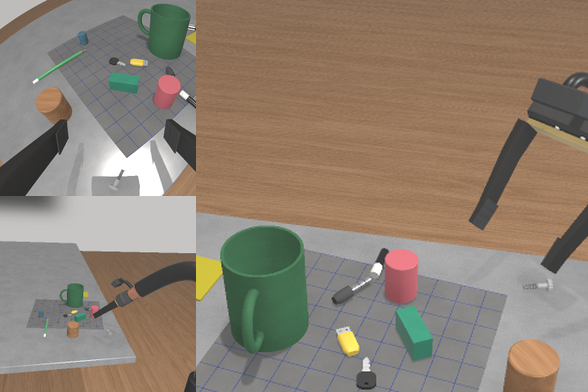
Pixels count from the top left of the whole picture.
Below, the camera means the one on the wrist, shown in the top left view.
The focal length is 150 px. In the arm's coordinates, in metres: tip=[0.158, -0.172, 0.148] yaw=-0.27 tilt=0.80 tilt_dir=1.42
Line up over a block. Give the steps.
Block: pixel (124, 82)
Going straight down, the gripper lands at: (120, 147)
Error right in the picture ≈ 0.011 m
Error up in the picture ≈ 0.099 m
Picture right, in the arm's axes = (cos(yaw), sin(yaw)) = (cos(-0.27), sin(-0.27)) = (0.964, -0.267)
Picture up, in the arm's axes = (-sin(yaw), cos(yaw)) = (0.267, 0.964)
Move = error right × picture right + error up × picture up = 0.011 × (0.964, -0.267) + 0.099 × (0.267, 0.964) = (0.037, 0.092) m
New position = tip + move = (0.158, -0.172) + (0.037, 0.092) = (0.195, -0.080) m
Length of the move = √(0.037² + 0.092²) = 0.099 m
Lined up before moving (within 0.02 m)? 0.099 ≥ 0.02, so no
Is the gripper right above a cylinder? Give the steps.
Cylinder: pixel (166, 91)
Going straight down, the gripper lands at: (120, 147)
Error right in the picture ≈ 0.071 m
Error up in the picture ≈ 0.063 m
Picture right, in the arm's axes = (cos(yaw), sin(yaw)) = (cos(-0.27), sin(-0.27)) = (0.964, -0.267)
Picture up, in the arm's axes = (-sin(yaw), cos(yaw)) = (0.267, 0.964)
Move = error right × picture right + error up × picture up = 0.071 × (0.964, -0.267) + 0.063 × (0.267, 0.964) = (0.085, 0.042) m
New position = tip + move = (0.158, -0.172) + (0.085, 0.042) = (0.243, -0.130) m
Length of the move = √(0.085² + 0.042²) = 0.095 m
Lined up (within 0.02 m)? 0.095 ≥ 0.02, so no
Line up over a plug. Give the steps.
Plug: pixel (170, 71)
Going straight down, the gripper lands at: (120, 147)
Error right in the picture ≈ 0.102 m
Error up in the picture ≈ 0.132 m
Picture right, in the arm's axes = (cos(yaw), sin(yaw)) = (cos(-0.27), sin(-0.27)) = (0.964, -0.267)
Picture up, in the arm's axes = (-sin(yaw), cos(yaw)) = (0.267, 0.964)
Move = error right × picture right + error up × picture up = 0.102 × (0.964, -0.267) + 0.132 × (0.267, 0.964) = (0.134, 0.100) m
New position = tip + move = (0.158, -0.172) + (0.134, 0.100) = (0.292, -0.072) m
Length of the move = √(0.134² + 0.100²) = 0.167 m
Lined up before moving (within 0.02 m)? 0.167 ≥ 0.02, so no
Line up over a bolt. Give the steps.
Bolt: pixel (116, 181)
Going straight down, the gripper lands at: (120, 147)
Error right in the picture ≈ -0.005 m
Error up in the picture ≈ -0.051 m
Picture right, in the arm's axes = (cos(yaw), sin(yaw)) = (cos(-0.27), sin(-0.27)) = (0.964, -0.267)
Picture up, in the arm's axes = (-sin(yaw), cos(yaw)) = (0.267, 0.964)
Move = error right × picture right + error up × picture up = -0.005 × (0.964, -0.267) + (-0.051) × (0.267, 0.964) = (-0.018, -0.048) m
New position = tip + move = (0.158, -0.172) + (-0.018, -0.048) = (0.140, -0.220) m
Length of the move = √((-0.018)² + (-0.048)²) = 0.051 m
Lined up before moving (within 0.02 m)? 0.051 ≥ 0.02, so no
